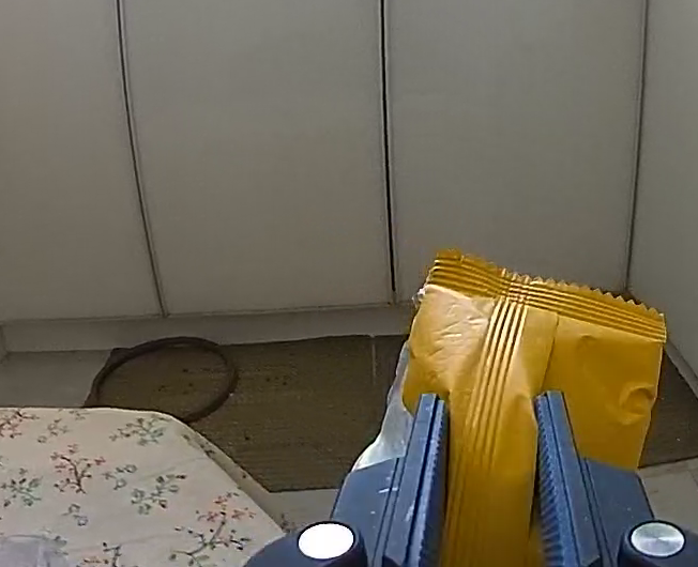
[INFO] depth reading for the spot at pixel (324, 354): 43.9 inches
[INFO] depth reading for the spot at pixel (475, 178): 38.8 inches
[INFO] depth reading for the spot at pixel (33, 472): 19.2 inches
[INFO] depth reading for the spot at pixel (605, 485): 3.4 inches
[INFO] depth reading for the spot at pixel (378, 169): 38.8 inches
[INFO] depth reading for the spot at pixel (586, 366): 5.0 inches
[INFO] sensor-to-spot at pixel (33, 174) distance: 39.6 inches
